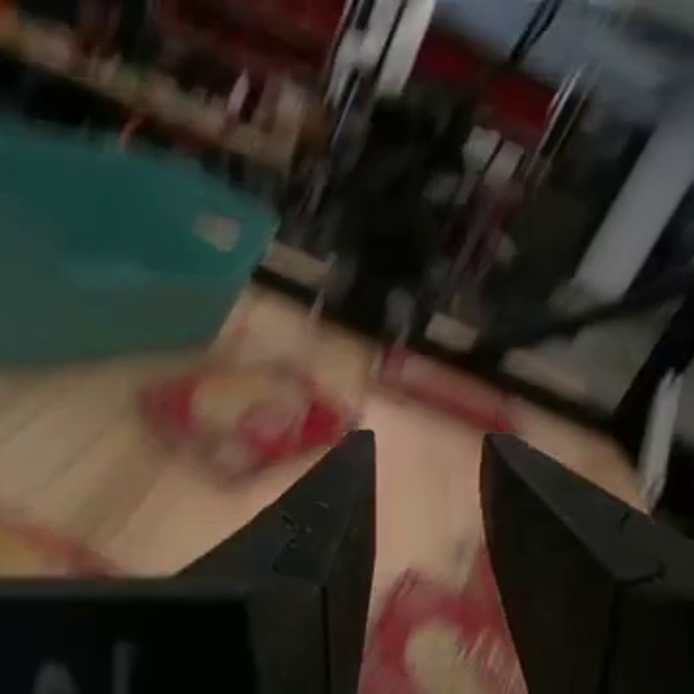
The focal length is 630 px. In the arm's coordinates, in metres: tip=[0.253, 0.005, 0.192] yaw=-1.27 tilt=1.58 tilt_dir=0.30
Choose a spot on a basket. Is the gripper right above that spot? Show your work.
Basket: at (62, 276)
Where the gripper would land: below the picture
Gap right in the picture: about -0.177 m
Gap up in the picture: about 0.280 m
Picture right, in the arm's axes = (cos(yaw), sin(yaw)) = (cos(-1.27), sin(-1.27)) = (0.296, -0.955)
Picture up, in the arm's axes = (-sin(yaw), cos(yaw)) = (0.955, 0.296)
Move = gap right * picture right + gap up * picture up = -0.177 * (0.296, -0.955) + 0.280 * (0.955, 0.296) = (0.215, 0.252) m
Goal = tip + move = (0.253, 0.005) + (0.215, 0.252) = (0.468, 0.257) m
Length of the move = sqrt(0.215^2 + 0.252^2) = 0.331 m
Lined up (within 0.02 m)? 0.331 >= 0.02, so no
